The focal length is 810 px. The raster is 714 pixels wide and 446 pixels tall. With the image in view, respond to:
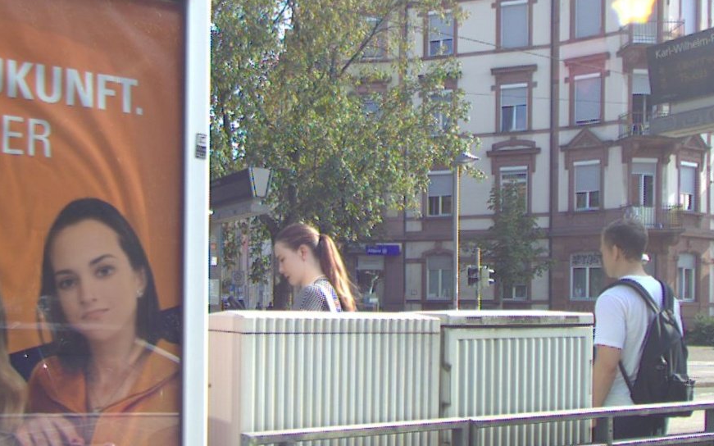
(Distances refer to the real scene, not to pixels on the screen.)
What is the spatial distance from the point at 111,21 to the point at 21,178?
0.48 m

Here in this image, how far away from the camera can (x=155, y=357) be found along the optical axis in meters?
2.13

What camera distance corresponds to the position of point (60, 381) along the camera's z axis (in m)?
1.97

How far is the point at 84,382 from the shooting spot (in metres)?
2.01

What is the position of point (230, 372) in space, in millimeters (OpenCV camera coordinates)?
(-390, 440, 2417)

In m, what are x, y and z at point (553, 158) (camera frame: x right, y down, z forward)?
(8.53, -2.61, 36.61)

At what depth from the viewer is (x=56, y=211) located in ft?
6.63

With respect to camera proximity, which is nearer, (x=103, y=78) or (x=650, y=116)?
(x=103, y=78)

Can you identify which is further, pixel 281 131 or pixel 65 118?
pixel 281 131

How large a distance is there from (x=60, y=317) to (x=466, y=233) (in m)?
36.1

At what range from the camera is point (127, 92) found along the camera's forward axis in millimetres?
2171

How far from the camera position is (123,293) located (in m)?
2.11

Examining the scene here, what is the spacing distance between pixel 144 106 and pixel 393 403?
1.26m

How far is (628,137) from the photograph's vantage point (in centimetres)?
3453

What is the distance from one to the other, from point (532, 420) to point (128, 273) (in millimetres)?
1626

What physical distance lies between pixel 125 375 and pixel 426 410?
1.18 m

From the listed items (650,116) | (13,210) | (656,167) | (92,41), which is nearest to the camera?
(13,210)

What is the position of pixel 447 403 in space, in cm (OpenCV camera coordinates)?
(32, 63, 289)

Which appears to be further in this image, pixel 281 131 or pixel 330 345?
pixel 281 131

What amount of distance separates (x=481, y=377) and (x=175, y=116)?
1.49 meters

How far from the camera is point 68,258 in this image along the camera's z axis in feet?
6.67

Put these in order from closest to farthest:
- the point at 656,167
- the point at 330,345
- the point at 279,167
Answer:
the point at 330,345, the point at 279,167, the point at 656,167

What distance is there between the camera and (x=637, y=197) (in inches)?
1396
